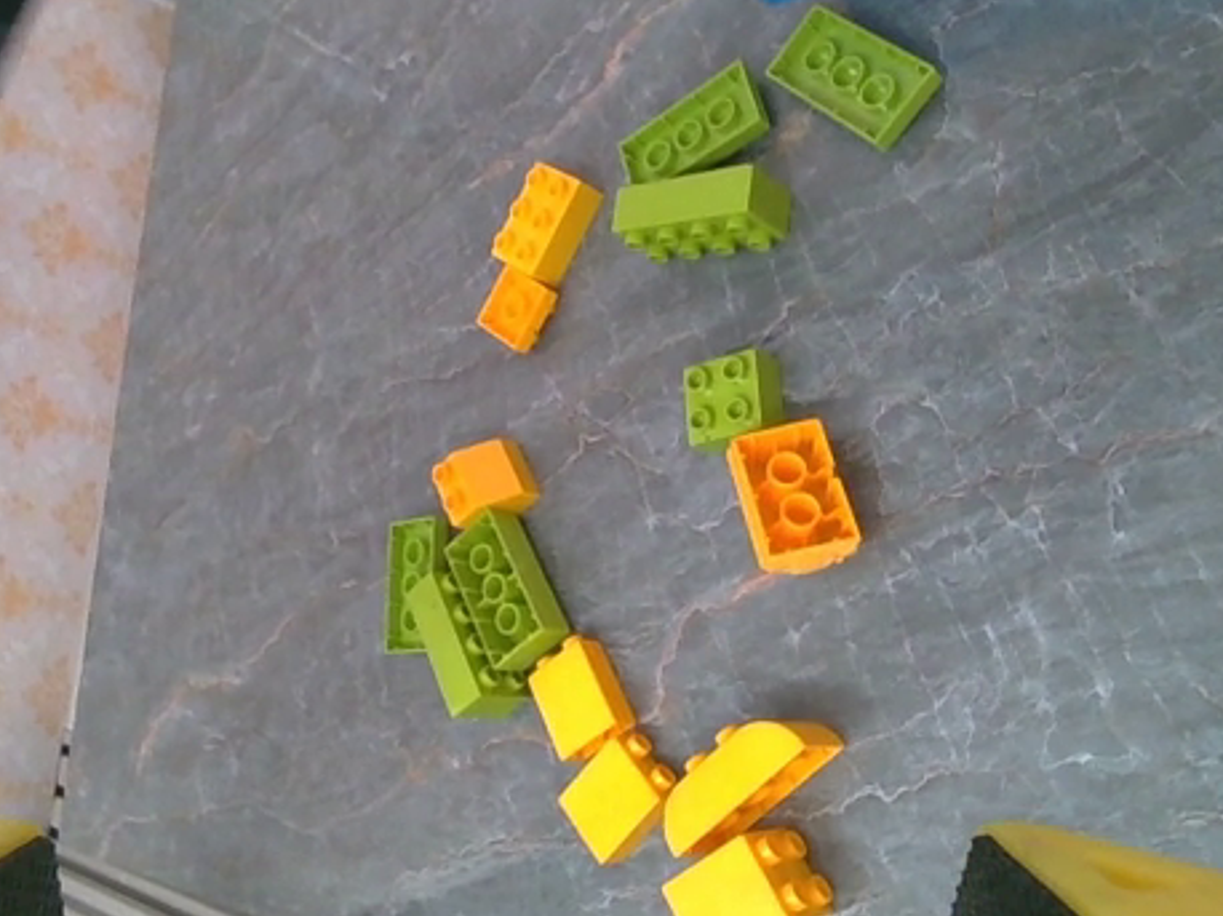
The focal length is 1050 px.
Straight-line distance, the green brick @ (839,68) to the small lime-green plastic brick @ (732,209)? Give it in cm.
6.9 cm or so.

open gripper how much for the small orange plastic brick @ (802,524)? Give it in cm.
About 3.4 cm.

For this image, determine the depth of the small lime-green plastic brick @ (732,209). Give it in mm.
391 mm from the camera.

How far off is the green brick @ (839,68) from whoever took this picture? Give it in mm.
394 mm.

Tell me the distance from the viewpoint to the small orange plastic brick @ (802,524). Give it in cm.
It's roughly 35.9 cm from the lens.

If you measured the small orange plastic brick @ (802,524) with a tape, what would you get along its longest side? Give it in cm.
I'd guess 5.2 cm.

